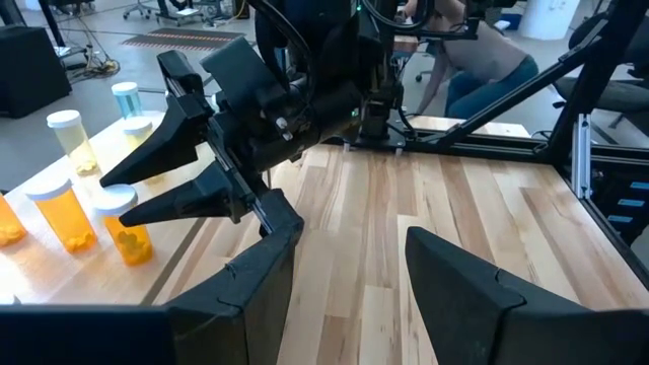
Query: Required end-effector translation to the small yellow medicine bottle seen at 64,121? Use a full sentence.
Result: From the current fingertip position, the small yellow medicine bottle seen at 64,121 is reached by moving 25.9cm left, 0.7cm up and 21.2cm forward.
